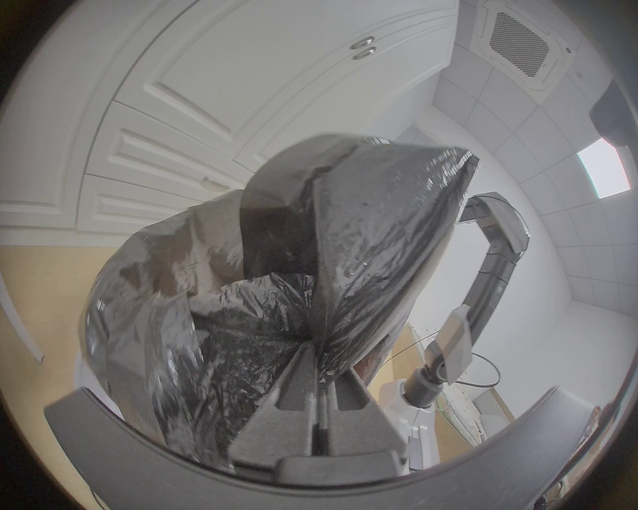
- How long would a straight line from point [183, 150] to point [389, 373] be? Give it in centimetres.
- About 204.7 cm
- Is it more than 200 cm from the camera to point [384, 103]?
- No
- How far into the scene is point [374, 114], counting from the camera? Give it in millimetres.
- About 689 mm
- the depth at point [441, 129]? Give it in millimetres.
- About 1773 mm
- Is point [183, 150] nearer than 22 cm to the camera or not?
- No
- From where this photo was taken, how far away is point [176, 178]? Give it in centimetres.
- About 39.4 cm
